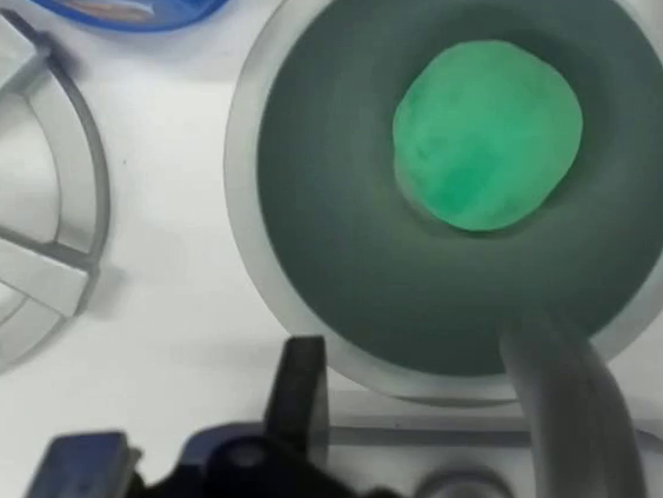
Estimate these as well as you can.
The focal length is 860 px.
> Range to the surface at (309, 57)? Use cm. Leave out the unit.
30.0
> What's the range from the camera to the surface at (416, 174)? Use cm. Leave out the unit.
31.2
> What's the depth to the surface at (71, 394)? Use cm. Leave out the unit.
32.4
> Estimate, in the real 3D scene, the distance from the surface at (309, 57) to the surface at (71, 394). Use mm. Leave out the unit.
149
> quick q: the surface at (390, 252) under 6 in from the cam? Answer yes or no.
no
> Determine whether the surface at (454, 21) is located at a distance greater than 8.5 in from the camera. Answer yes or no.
yes
